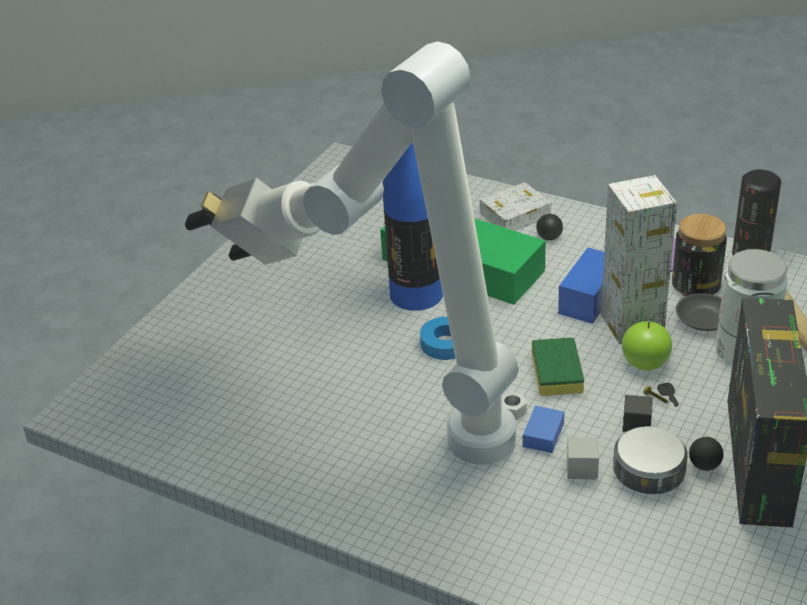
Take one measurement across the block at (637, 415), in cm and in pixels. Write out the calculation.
Physical size ≈ 3.9 cm
Edge pixels: (636, 427), (639, 396)
Apparent size = √((639 - 636)² + (427 - 396)²) = 31 px
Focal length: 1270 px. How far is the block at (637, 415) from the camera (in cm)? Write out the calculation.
Distance from the camera = focal length · physical size / apparent size = 1270 · 3.9 / 31 = 159.8 cm
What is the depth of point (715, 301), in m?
1.733
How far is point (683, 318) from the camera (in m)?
1.714
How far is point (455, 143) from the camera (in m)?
1.311
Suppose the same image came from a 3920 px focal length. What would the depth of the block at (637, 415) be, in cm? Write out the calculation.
Distance from the camera = focal length · physical size / apparent size = 3920 · 3.9 / 31 = 493.2 cm
